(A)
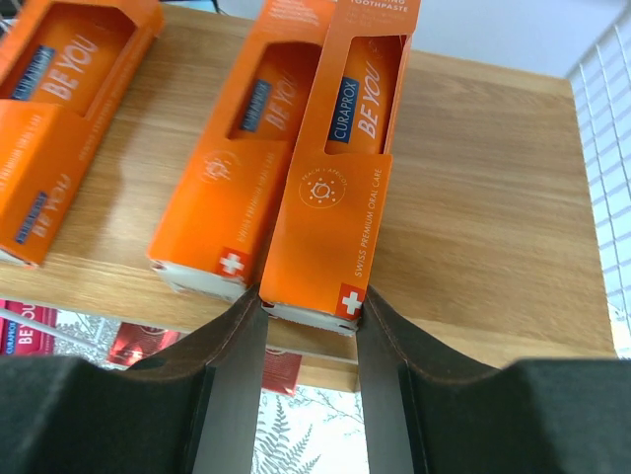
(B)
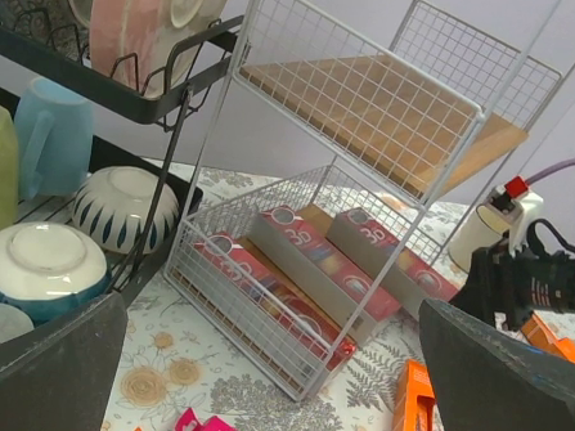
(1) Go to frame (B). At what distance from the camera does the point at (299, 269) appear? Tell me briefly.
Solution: Maybe 58.7 centimetres.
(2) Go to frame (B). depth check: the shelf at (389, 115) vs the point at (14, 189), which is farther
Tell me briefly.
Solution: The point at (14, 189) is the farther one.
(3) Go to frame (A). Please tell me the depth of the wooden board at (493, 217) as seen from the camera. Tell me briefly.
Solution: 19.2 centimetres.
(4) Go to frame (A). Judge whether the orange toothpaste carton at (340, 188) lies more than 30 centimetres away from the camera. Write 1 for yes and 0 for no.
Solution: 0
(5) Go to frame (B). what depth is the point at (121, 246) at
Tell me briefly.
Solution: Around 50.0 centimetres.
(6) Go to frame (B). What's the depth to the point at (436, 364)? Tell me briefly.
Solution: I'd say 13.3 centimetres.
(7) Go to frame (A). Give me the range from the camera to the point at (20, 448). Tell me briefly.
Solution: It's 2.9 centimetres away.
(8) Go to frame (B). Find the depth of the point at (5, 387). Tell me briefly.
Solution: 8.3 centimetres.
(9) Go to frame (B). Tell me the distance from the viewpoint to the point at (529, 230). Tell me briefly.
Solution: Maybe 53.0 centimetres.
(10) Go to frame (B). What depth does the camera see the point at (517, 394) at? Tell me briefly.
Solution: I'd estimate 8.9 centimetres.
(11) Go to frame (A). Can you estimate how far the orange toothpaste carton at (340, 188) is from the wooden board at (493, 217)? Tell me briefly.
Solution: Close to 9.9 centimetres.
